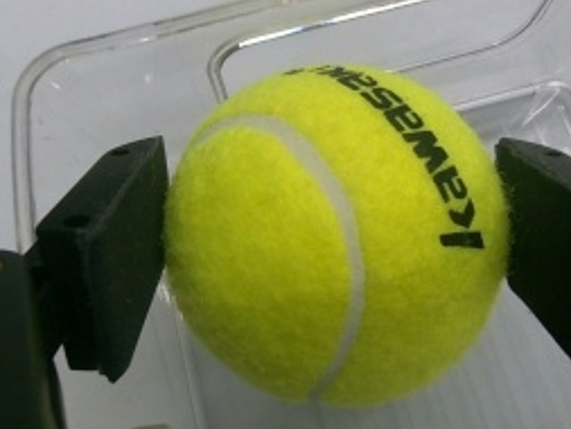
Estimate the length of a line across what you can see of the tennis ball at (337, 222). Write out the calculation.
True size ≈ 5.3 cm
Endpoints: (337, 66), (337, 403)
Apparent size = 403 - 66 = 337 px
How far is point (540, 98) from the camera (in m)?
0.166
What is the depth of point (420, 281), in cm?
6.5
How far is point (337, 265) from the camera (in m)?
0.064
